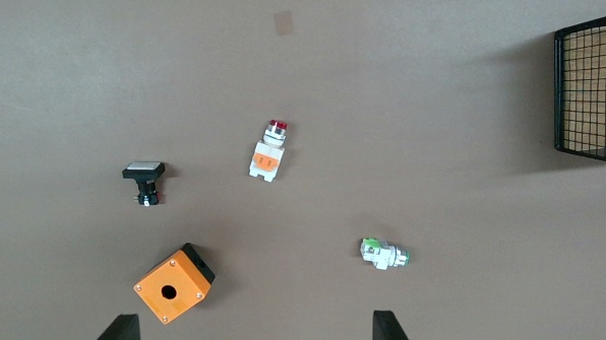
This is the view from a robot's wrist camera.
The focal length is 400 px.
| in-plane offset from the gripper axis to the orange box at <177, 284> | Left by 13.6 centimeters; down by 12.4 centimeters. |
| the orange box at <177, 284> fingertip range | 40.8 centimeters. |
